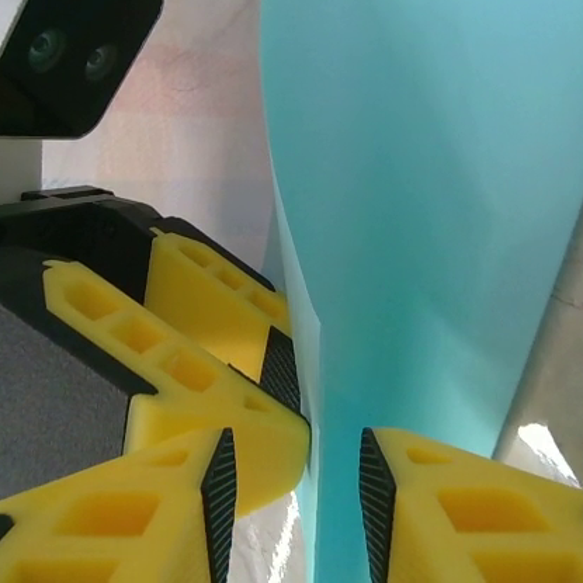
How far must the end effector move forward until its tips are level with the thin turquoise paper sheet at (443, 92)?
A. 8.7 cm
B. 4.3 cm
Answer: B. 4.3 cm
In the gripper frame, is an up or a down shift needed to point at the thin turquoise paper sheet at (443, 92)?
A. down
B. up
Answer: B. up
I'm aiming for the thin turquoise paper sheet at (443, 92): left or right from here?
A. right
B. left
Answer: A. right
